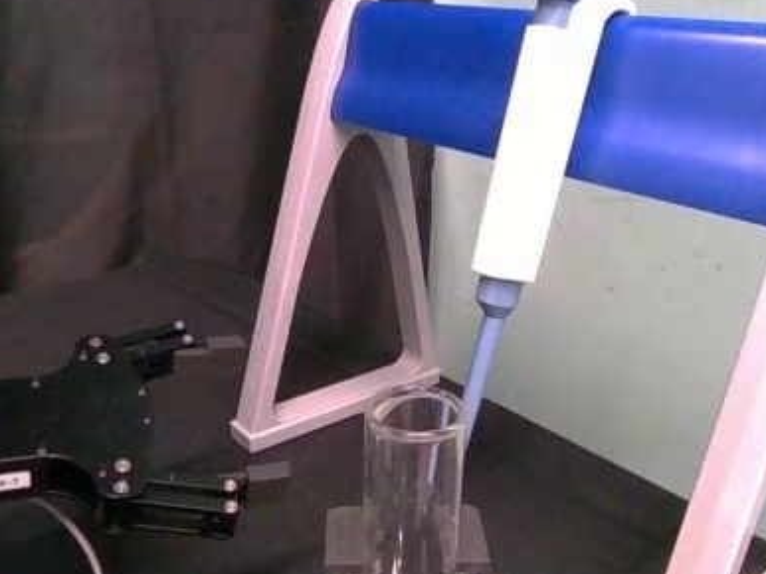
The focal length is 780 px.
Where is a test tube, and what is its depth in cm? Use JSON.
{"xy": [416, 424], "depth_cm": 14.4}
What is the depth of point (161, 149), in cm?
77.2
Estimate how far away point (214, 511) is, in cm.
31.4
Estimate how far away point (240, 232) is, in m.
0.837
